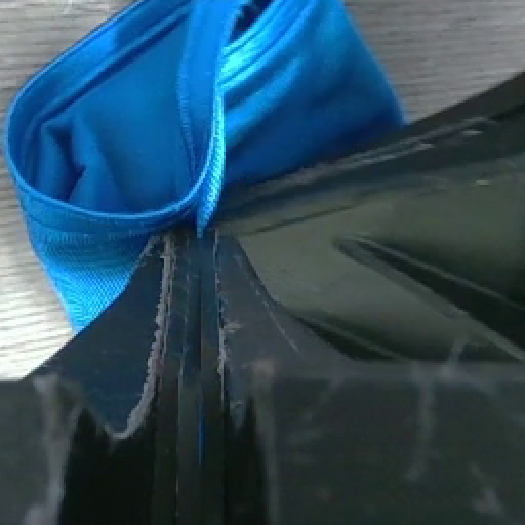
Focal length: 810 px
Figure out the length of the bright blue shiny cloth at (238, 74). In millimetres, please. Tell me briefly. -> End to end, the bright blue shiny cloth at (238, 74) spans about 72 millimetres.
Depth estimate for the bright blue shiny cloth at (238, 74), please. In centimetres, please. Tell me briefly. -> The bright blue shiny cloth at (238, 74) appears at a camera distance of 15.0 centimetres.
